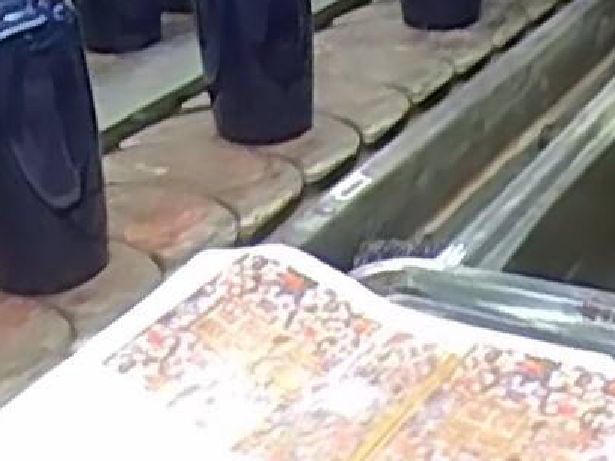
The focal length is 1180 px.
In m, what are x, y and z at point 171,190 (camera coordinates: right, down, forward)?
(-0.096, -0.028, 0.835)

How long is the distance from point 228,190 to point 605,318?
0.299 m

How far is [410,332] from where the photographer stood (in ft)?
2.148

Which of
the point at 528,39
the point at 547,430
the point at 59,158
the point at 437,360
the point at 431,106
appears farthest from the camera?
the point at 528,39

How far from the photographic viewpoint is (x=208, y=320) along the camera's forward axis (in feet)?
2.100

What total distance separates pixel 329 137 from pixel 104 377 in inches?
13.34

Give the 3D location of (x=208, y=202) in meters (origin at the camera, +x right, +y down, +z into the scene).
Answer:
(-0.067, -0.019, 0.805)

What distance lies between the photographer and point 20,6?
2.195 feet

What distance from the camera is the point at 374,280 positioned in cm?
69.6

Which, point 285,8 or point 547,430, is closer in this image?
point 547,430

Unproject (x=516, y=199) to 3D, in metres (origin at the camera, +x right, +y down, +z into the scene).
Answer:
(0.145, -0.021, 0.811)

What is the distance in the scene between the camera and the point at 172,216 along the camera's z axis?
2.600ft

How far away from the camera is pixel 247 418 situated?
1.934ft

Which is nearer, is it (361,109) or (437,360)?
(437,360)

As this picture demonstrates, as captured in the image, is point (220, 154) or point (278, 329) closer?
point (278, 329)

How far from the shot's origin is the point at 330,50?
108.9cm

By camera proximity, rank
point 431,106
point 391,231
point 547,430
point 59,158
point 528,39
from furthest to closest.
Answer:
point 528,39
point 431,106
point 391,231
point 59,158
point 547,430

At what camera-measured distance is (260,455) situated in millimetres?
570

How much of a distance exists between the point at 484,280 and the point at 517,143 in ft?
1.022

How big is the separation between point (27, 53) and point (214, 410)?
0.233 meters

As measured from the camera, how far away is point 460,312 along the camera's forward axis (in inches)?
26.66

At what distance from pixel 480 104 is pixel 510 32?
0.786 ft

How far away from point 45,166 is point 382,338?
0.728 ft
